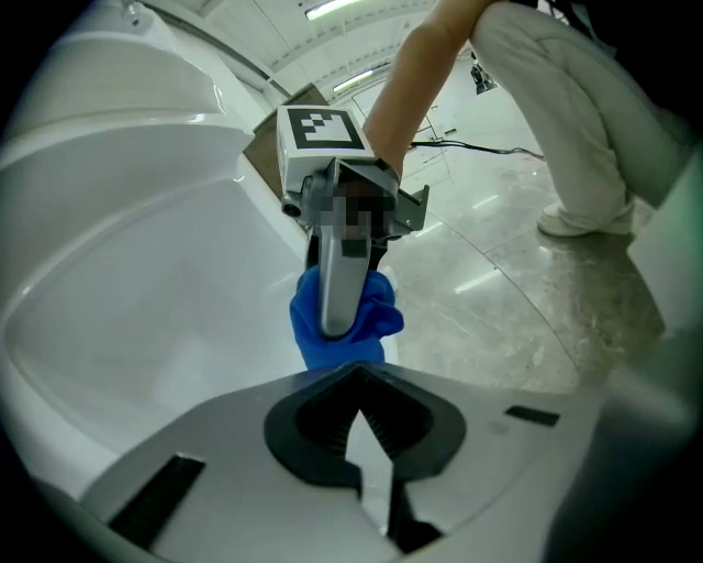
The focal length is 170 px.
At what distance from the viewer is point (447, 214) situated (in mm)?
537

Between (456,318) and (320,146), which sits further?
(456,318)

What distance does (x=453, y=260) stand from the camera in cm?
37.6

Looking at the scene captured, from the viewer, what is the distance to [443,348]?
0.251m

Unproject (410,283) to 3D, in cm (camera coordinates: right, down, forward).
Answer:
(14.4, 0.7, 40.6)

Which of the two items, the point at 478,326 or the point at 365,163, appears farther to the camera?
the point at 478,326

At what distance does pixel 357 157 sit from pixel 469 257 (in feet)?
1.225

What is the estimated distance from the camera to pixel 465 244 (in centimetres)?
38.7

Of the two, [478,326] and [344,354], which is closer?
[344,354]

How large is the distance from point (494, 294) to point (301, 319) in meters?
0.335

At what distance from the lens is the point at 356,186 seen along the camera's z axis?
10.7 cm

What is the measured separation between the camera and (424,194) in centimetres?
16.2

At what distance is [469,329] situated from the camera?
0.246 metres

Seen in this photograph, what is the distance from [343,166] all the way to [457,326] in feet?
0.982

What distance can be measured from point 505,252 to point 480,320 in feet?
0.625

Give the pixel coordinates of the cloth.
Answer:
(372, 331)

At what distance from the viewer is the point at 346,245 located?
106mm

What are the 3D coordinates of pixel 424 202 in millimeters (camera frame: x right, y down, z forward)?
(75, -82, 158)
